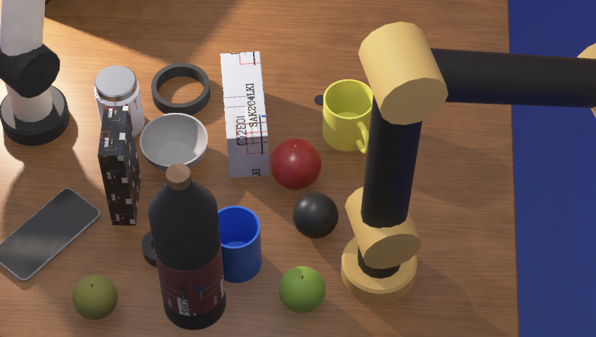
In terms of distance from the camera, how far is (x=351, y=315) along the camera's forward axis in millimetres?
1807

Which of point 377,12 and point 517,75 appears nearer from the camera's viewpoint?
point 517,75

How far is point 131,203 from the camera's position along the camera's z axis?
185.1 centimetres

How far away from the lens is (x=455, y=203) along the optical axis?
192.1 centimetres

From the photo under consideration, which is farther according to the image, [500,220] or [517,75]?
[500,220]

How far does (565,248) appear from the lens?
2.647 m

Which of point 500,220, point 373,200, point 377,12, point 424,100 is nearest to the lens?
point 424,100

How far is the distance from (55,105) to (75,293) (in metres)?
0.351

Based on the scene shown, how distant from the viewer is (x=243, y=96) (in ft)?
6.292

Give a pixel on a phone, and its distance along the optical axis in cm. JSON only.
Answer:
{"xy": [46, 234], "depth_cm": 187.9}

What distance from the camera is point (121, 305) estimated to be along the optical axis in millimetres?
1817

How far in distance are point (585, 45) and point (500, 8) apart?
88.4 cm

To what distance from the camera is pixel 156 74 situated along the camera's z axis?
6.697 feet

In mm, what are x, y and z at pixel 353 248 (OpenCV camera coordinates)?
(79, 115, 1831)

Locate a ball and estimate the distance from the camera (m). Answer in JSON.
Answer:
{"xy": [315, 215], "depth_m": 1.834}

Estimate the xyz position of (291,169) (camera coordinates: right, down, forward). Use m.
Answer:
(-0.010, 0.002, 1.883)

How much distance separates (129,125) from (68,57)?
0.327 meters

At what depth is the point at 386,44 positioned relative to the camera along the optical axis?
4.846 ft

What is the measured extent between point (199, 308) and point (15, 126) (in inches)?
17.59
